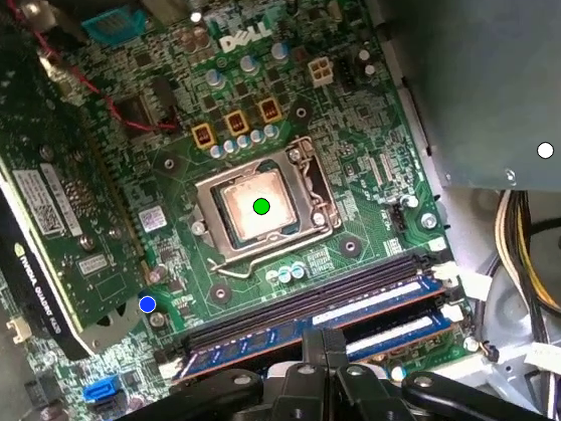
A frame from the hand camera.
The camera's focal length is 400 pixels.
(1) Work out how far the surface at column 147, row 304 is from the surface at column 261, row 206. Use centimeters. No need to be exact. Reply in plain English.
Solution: ~8 centimeters
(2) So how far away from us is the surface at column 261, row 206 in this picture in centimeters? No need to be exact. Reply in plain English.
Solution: Roughly 21 centimeters.
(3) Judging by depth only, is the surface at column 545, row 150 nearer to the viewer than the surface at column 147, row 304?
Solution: yes
